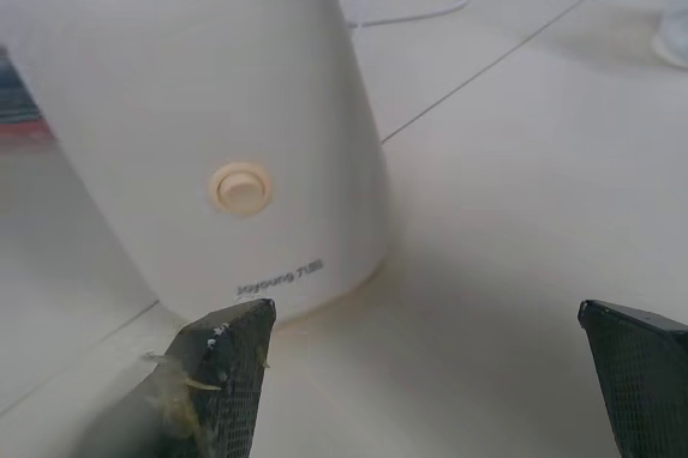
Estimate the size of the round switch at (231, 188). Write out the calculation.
Real size ≈ 2.2 cm
Endpoints: (210, 188), (270, 188)
Size in the image = 270 − 210 = 60 px
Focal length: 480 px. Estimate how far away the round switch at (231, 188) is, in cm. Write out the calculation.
Distance from the camera = focal length × real size / size in the image = 480 × 2.2 / 60 = 17.6 cm
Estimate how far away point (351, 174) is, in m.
0.200
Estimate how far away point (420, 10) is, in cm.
44.8
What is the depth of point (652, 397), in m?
0.075
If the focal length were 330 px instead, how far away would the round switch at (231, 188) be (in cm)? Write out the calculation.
Distance from the camera = focal length × real size / size in the image = 330 × 2.2 / 60 = 12.1 cm
